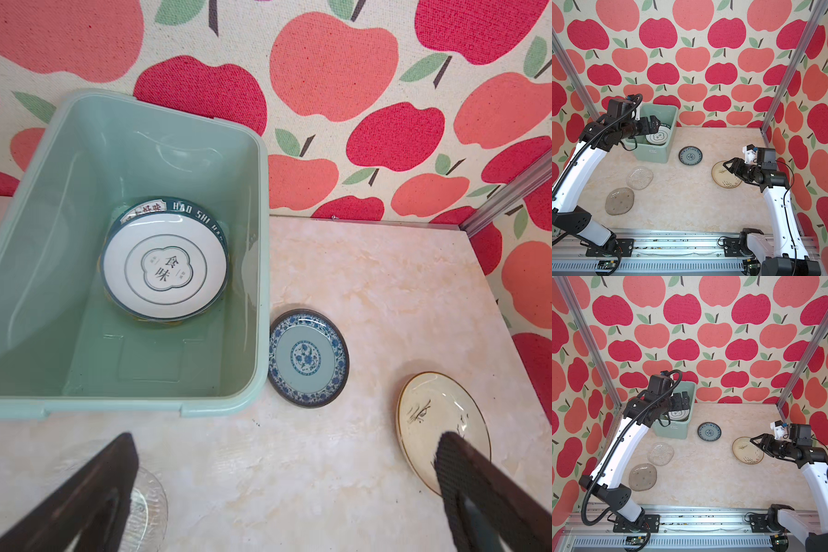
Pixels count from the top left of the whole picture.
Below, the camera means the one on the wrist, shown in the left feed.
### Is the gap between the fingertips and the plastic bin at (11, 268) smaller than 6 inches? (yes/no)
no

